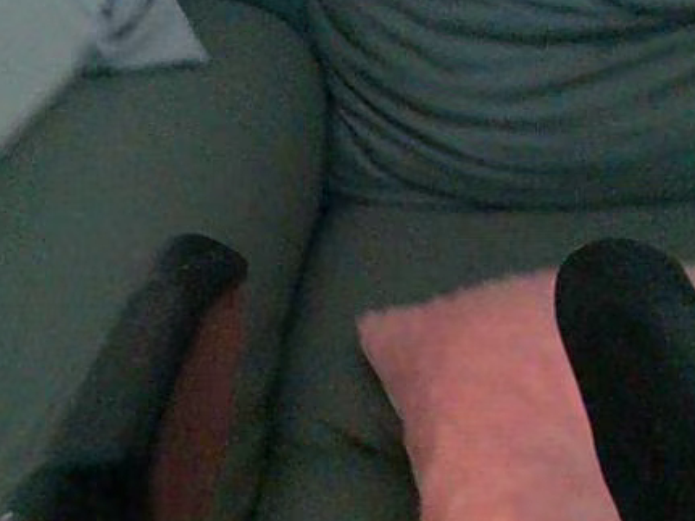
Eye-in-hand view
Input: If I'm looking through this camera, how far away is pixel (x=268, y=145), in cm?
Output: 43.6 centimetres.
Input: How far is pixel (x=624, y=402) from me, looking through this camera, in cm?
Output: 8.0 centimetres.
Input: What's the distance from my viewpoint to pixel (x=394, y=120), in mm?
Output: 519 millimetres.
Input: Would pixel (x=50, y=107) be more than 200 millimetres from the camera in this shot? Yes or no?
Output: Yes.
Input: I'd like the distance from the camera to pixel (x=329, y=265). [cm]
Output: 48.6 centimetres.
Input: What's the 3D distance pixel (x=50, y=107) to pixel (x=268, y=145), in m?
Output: 0.135 metres.
